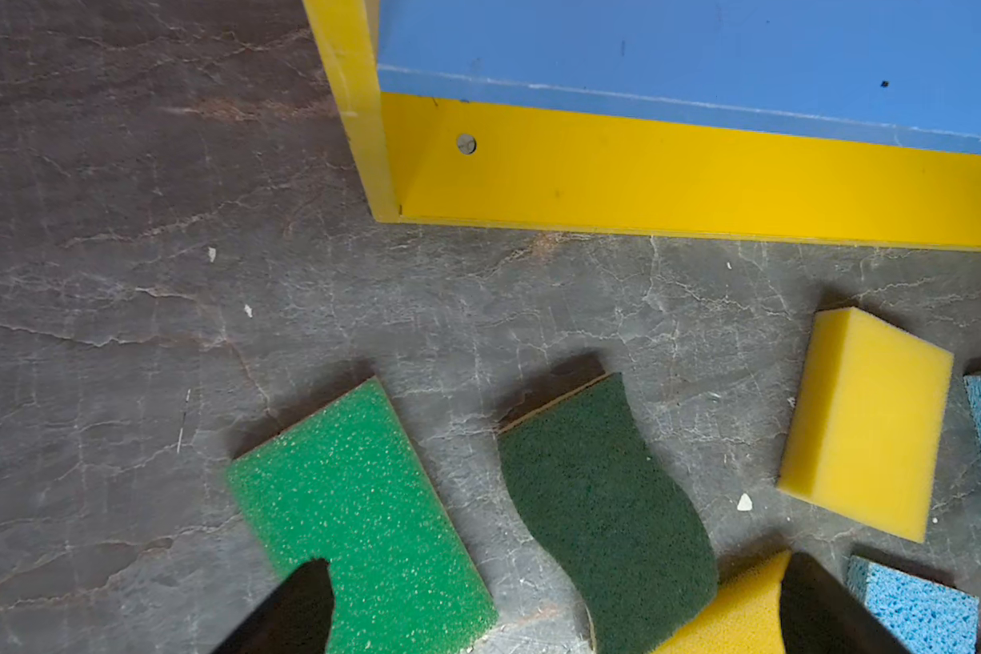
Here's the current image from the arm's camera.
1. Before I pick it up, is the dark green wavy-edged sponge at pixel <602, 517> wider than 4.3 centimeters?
yes
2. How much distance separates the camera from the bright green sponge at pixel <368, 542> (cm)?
23 centimeters
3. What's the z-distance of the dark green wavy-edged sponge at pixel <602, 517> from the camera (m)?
0.25 meters
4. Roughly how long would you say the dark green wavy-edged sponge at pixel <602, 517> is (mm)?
113 millimeters
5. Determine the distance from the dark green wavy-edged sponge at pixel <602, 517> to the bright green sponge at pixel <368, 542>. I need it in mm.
102 millimeters
